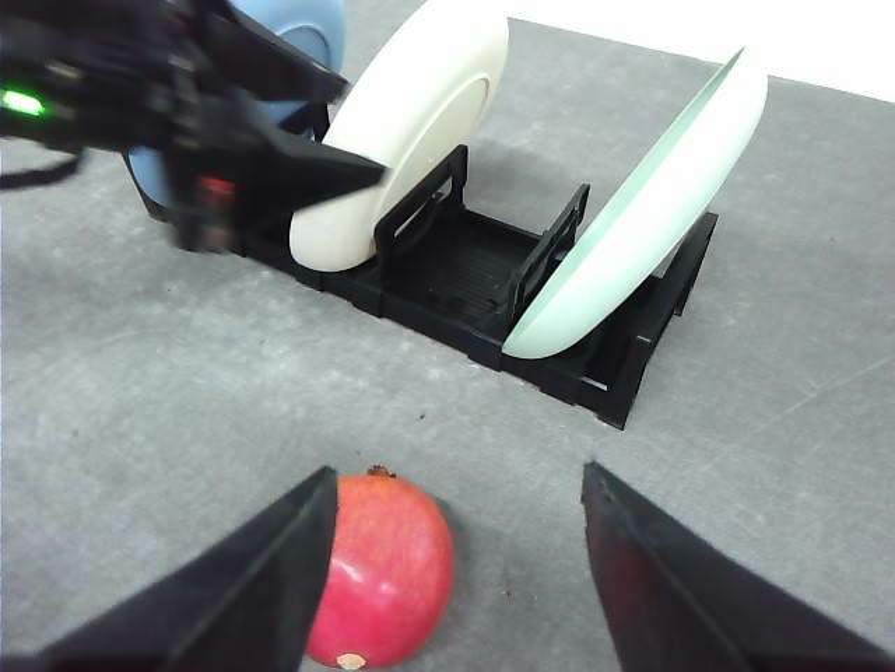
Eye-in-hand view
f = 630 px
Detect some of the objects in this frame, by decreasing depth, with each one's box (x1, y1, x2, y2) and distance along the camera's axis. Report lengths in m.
1. black dish rack: [239, 146, 717, 428], 0.448 m
2. cream plate: [291, 0, 508, 272], 0.315 m
3. red pomegranate: [308, 466, 453, 669], 0.249 m

